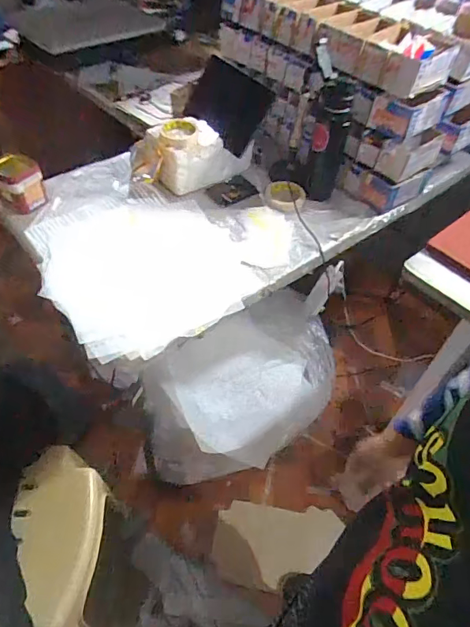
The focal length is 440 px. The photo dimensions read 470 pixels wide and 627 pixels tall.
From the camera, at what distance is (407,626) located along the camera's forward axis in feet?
0.73

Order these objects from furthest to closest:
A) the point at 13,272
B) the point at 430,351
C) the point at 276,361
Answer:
the point at 13,272, the point at 430,351, the point at 276,361

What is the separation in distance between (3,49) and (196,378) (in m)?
1.84

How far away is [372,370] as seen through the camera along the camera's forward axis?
172.5cm

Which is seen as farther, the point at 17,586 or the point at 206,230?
the point at 206,230

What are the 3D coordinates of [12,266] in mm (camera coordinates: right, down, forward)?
(-1033, -218, 2045)

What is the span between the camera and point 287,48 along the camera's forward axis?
1.08 meters

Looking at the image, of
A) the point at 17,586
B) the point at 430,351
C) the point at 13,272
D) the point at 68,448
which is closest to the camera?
the point at 17,586

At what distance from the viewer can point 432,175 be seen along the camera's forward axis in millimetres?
1167

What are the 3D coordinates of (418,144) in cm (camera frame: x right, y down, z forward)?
(42.7, -39.3, 102.6)

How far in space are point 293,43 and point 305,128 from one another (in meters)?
0.19

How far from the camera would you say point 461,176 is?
1267 millimetres

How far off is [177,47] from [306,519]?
192.8 centimetres

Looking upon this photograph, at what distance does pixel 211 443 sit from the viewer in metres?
0.97

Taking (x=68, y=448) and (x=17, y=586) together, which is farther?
(x=68, y=448)

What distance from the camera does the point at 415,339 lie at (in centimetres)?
172.4

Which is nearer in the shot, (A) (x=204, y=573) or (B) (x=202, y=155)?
(B) (x=202, y=155)

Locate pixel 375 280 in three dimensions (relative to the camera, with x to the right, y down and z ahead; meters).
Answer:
(0.548, -0.127, 1.719)

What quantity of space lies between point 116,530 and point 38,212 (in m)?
0.93

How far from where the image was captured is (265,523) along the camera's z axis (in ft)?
4.44

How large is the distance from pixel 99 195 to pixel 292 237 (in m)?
0.49

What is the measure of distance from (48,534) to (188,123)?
0.98 meters

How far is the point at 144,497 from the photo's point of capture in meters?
1.34
